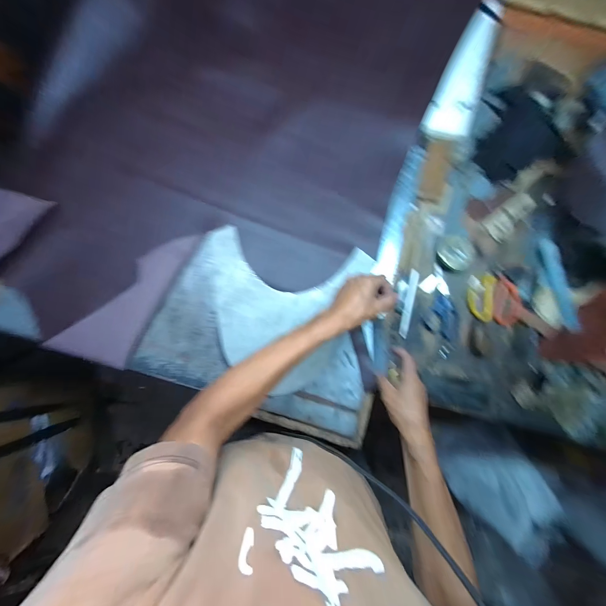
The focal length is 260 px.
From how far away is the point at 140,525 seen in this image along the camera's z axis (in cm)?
19.9

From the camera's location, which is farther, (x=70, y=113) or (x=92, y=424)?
(x=92, y=424)

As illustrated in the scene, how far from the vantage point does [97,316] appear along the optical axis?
0.520 m

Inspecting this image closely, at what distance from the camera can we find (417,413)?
1.378 feet

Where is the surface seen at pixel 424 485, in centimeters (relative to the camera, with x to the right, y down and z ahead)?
(17.9, 26.7, 38.7)

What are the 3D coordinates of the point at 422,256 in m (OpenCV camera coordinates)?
(0.257, -0.099, 0.567)

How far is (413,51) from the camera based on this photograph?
1.639 ft

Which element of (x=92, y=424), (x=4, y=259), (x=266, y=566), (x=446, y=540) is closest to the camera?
(x=266, y=566)

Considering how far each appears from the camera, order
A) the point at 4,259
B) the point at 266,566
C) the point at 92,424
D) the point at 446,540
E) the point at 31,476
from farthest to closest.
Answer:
1. the point at 92,424
2. the point at 31,476
3. the point at 4,259
4. the point at 446,540
5. the point at 266,566

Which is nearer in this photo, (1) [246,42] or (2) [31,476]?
(1) [246,42]

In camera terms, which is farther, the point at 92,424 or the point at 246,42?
the point at 92,424

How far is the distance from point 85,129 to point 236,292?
1.456 ft

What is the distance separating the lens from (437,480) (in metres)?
0.388

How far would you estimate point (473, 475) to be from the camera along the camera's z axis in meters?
0.869

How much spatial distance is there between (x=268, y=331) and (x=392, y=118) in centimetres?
50.3

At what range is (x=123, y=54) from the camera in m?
0.523

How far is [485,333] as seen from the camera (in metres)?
0.559

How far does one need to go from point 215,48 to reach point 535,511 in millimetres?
1374

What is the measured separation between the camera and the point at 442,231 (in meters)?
0.574

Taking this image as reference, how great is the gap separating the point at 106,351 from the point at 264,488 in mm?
408

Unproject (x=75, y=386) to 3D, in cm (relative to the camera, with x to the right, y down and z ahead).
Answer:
(-115.9, 42.5, 134.6)

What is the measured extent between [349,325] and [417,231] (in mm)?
308

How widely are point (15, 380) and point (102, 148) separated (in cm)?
128.3
